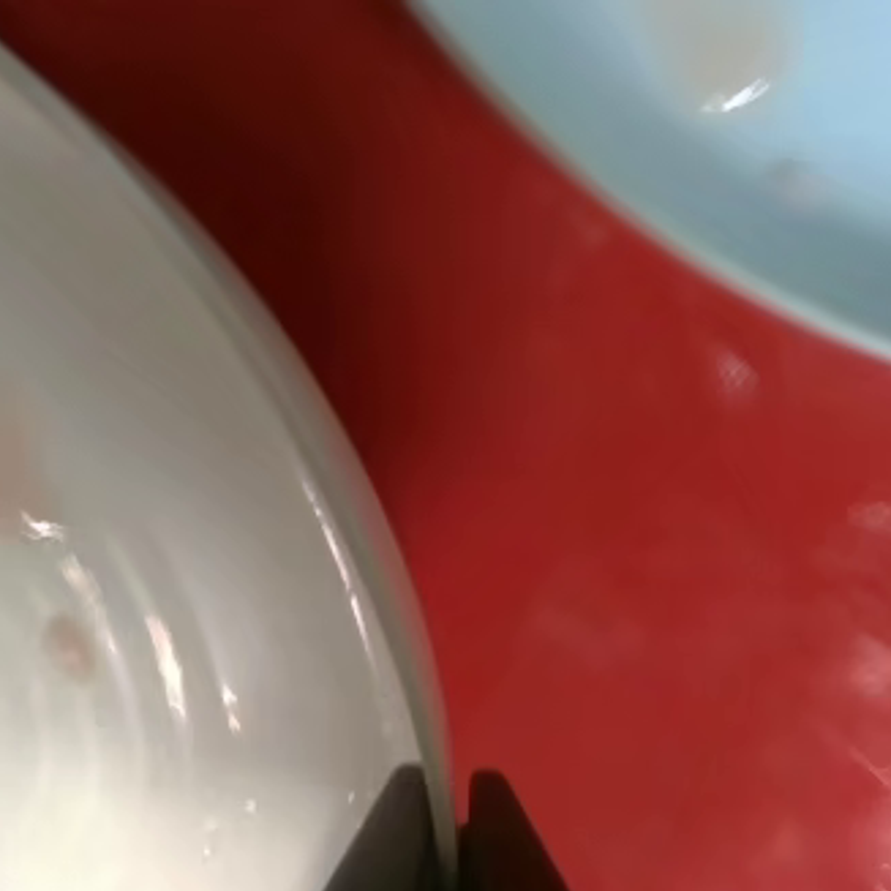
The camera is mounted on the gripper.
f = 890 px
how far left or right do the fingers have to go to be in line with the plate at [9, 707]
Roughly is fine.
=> 6 cm to the left, roughly.
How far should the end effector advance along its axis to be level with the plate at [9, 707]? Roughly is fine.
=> Approx. 2 cm.
